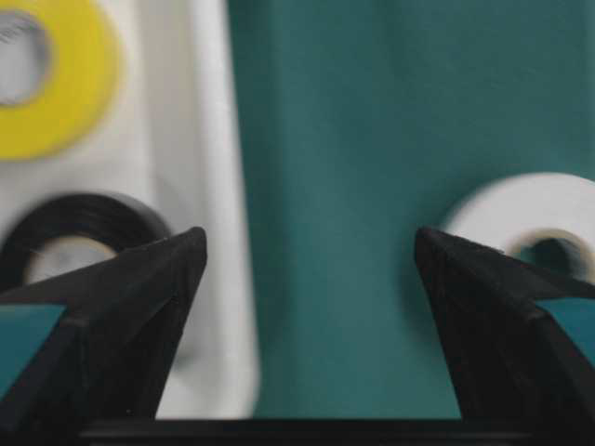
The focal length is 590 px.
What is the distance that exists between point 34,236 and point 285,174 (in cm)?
9.6

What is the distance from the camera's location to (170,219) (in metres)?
0.232

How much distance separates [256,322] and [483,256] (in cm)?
12.2

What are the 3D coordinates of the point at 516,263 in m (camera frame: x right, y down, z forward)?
(0.047, 0.009, 0.122)

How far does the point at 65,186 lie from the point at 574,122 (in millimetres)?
198

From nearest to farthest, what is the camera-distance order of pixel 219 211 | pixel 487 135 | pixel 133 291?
pixel 133 291 → pixel 219 211 → pixel 487 135

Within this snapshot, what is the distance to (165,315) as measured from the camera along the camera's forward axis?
0.467ft

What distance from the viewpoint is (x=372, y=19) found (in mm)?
226

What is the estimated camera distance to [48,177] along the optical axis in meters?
0.235

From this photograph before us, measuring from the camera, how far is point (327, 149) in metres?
0.228

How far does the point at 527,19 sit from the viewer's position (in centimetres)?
22.1

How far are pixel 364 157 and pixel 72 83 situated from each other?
0.111 m

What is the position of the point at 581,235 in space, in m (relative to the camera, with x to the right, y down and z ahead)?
(0.102, 0.006, 0.206)

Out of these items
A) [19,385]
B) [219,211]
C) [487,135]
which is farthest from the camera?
[487,135]

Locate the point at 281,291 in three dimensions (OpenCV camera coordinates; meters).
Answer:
(-0.003, 0.028, 0.231)

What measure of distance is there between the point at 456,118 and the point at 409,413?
0.378ft

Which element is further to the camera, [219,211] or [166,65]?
[166,65]

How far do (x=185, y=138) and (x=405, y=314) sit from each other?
0.109 m

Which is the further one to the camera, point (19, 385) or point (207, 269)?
point (207, 269)

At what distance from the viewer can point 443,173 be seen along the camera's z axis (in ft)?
0.741

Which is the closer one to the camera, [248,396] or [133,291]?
[133,291]

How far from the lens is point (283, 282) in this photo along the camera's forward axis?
0.757ft

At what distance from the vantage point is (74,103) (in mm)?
214
